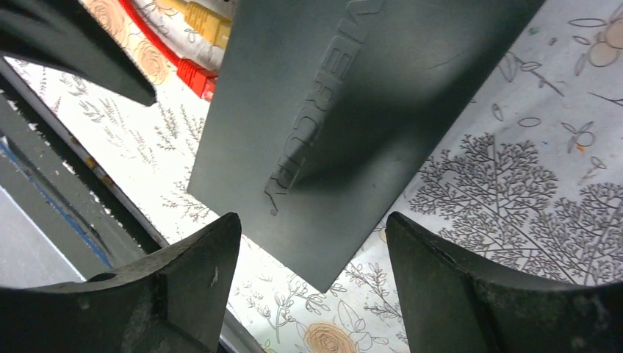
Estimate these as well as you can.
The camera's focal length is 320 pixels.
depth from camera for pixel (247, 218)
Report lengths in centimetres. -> Estimated at 17.3 cm.
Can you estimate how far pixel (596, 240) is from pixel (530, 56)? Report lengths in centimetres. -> ~8.1 cm
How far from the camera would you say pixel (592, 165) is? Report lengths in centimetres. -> I'd say 12.2 cm.
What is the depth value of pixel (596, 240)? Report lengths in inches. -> The camera is 5.2 in from pixel (596, 240).
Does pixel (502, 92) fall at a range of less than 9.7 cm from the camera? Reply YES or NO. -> NO.
